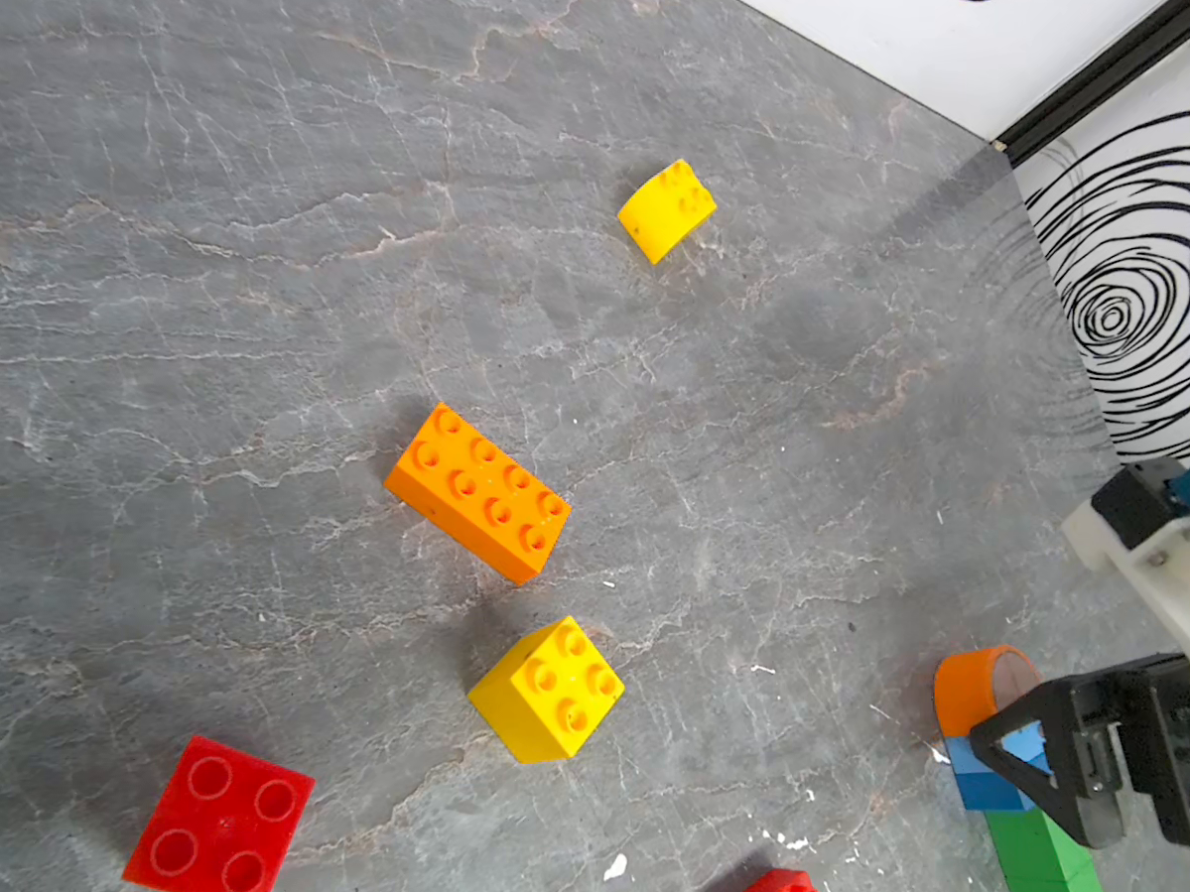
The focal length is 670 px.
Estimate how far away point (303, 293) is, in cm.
25.0
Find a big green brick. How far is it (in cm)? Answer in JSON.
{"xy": [1038, 853], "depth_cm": 35.3}
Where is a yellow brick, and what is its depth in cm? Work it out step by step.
Position in the image: (549, 693)
Edges: (499, 736), (600, 655)
Apparent span = √((600 - 499)² + (736 - 655)²) = 129 px
Actual span ≈ 4.4 cm
Depth = focal length × actual span / apparent span = 670 × 4.4 / 129 = 22.9 cm
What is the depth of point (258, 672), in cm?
20.7
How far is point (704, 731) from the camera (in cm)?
28.9
